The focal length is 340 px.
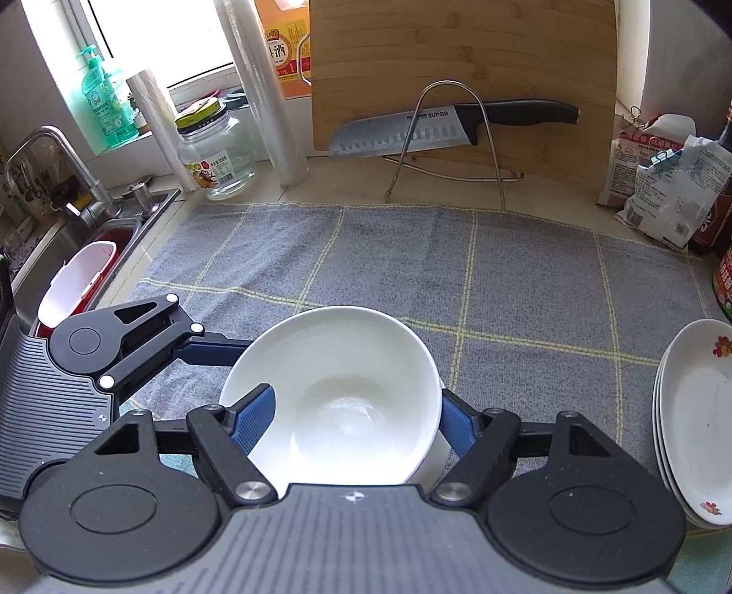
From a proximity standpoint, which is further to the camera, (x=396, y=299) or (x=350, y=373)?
(x=396, y=299)

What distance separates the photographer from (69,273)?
0.518m

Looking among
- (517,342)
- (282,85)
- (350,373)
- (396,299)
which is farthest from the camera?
(282,85)

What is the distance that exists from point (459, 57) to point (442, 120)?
0.254ft

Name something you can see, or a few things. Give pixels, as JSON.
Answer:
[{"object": "plates", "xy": [700, 420]}]

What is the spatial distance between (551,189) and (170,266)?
0.513m

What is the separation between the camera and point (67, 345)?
12.2cm

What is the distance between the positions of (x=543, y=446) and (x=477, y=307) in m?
0.220

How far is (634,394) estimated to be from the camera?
207 mm

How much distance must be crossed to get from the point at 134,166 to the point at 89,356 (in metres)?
0.725

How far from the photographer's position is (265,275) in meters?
0.352

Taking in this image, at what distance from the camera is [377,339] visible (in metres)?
0.159

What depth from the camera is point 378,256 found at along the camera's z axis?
1.135ft

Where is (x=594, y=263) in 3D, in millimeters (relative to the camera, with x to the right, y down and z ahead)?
(251, -52, 288)

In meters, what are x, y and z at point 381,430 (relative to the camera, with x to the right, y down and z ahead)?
(0.013, 0.056, 0.156)

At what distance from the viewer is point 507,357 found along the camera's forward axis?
0.256m

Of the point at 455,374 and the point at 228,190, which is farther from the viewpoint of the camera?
the point at 228,190

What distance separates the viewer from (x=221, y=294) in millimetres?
353
